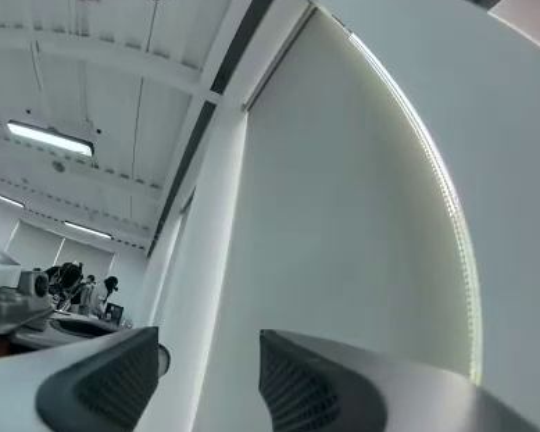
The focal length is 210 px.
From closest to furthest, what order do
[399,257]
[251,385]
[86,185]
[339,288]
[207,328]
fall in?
[399,257], [339,288], [251,385], [207,328], [86,185]

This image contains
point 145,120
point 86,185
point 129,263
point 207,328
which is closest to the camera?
point 207,328

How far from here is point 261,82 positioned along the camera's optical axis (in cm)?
114.7

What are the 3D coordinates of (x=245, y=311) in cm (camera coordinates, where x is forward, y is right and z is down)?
(58.8, -6.4, 28.3)

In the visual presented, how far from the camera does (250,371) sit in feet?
1.502

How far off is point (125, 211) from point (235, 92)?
3.285 metres

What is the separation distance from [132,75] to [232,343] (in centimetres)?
196.1

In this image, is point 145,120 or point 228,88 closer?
point 228,88

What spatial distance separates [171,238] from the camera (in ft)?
7.812

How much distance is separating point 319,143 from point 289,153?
146mm

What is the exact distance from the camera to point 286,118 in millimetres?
786

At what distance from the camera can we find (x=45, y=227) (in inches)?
136.94

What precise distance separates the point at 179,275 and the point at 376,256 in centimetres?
68.7

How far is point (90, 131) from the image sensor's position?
1689mm

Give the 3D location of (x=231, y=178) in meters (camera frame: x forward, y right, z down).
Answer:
(1.020, -0.186, -0.186)

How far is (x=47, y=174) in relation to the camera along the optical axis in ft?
7.353

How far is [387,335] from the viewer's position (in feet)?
0.854

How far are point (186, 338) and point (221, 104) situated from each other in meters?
1.391

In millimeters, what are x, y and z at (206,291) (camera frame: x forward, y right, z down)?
(752, -235, 290)

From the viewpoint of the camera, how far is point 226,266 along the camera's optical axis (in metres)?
0.816

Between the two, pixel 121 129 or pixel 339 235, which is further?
pixel 121 129

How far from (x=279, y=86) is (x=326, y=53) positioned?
13.48 inches

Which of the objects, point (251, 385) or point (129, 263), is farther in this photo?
point (129, 263)
